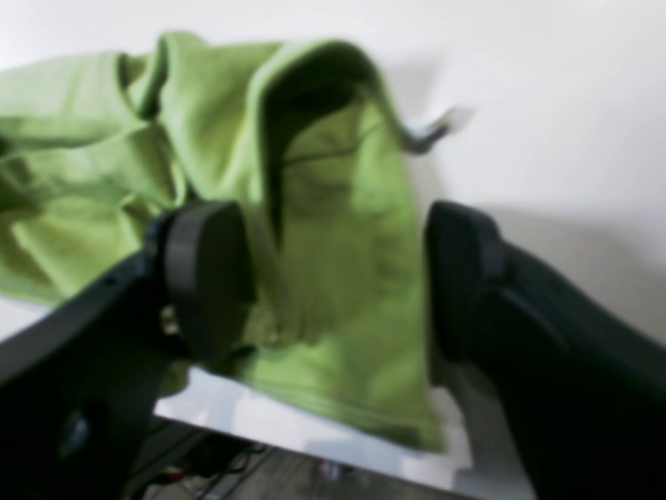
how far between the small white tag near (440, 128) and the spot at (451, 86)
I need it in inches.
0.5 inches
camera to the spot at (8, 310) distance pls
I need it in inches.
8.4 inches
In this picture, how far from the camera is the small white tag near (440, 128)? I need it in inches.
5.0 inches
Which of the spot at (98, 111) and the spot at (257, 147) is at the front, depth-wise?
The spot at (257, 147)
